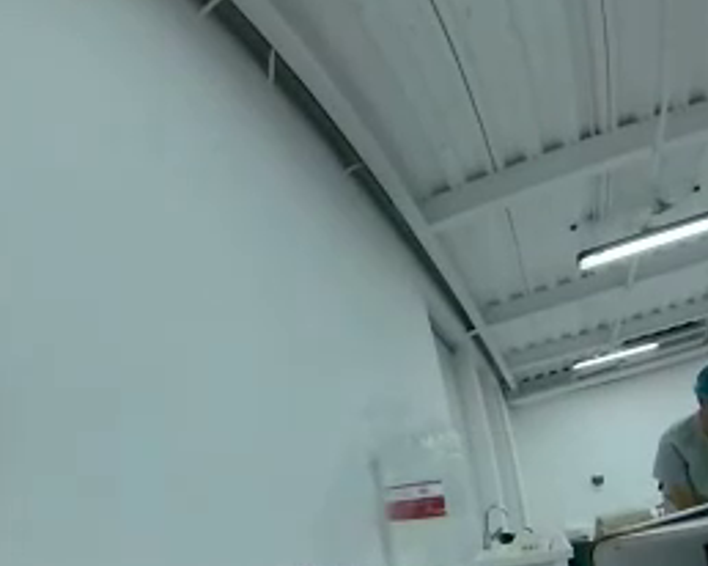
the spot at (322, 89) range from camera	1641 mm
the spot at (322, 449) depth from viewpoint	952 mm
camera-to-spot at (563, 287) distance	3674 mm
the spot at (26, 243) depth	482 mm
